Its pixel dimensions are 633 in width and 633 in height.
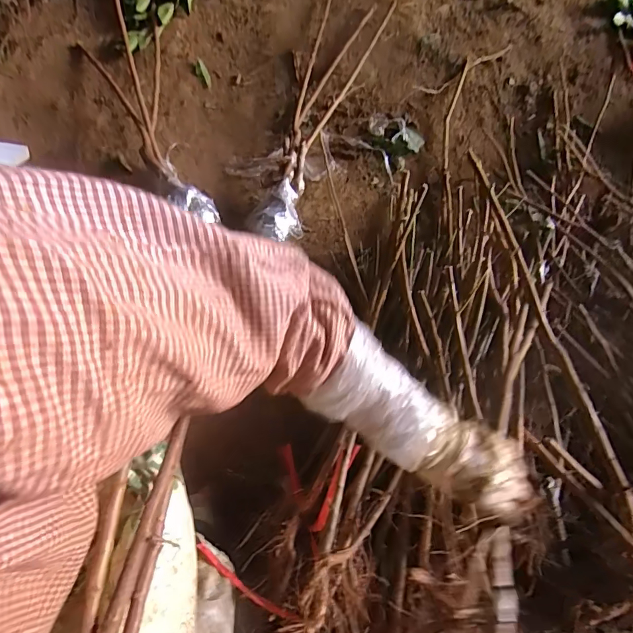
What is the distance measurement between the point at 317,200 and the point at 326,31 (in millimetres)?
425

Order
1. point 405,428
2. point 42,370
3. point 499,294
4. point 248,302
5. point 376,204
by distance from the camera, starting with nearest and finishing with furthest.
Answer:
1. point 42,370
2. point 248,302
3. point 405,428
4. point 499,294
5. point 376,204

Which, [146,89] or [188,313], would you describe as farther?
[146,89]

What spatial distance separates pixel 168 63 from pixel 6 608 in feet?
3.614

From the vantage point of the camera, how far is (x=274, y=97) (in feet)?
3.214

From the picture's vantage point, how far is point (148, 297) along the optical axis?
7.84 inches

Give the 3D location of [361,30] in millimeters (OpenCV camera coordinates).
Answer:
(102, -648, 1008)

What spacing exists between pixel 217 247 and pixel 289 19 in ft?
3.366

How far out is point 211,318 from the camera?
0.232 meters

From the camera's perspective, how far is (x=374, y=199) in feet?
2.942

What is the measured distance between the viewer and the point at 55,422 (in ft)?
0.500

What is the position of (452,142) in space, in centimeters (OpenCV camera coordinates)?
(29.4, -37.3, 94.0)

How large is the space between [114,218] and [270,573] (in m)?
0.522

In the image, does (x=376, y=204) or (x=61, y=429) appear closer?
(x=61, y=429)

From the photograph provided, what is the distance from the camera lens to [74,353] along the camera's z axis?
0.159 meters

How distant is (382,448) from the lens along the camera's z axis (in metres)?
0.396

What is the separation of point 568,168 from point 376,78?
0.449 metres

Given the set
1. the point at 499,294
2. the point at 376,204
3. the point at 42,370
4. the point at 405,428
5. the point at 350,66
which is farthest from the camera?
the point at 350,66

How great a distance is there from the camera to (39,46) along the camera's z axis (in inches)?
39.24

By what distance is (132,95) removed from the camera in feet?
3.232

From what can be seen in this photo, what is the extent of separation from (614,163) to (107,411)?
1.089m

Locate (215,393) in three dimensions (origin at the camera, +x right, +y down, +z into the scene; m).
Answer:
(-0.060, 0.047, 0.244)

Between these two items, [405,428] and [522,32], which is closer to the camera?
[405,428]
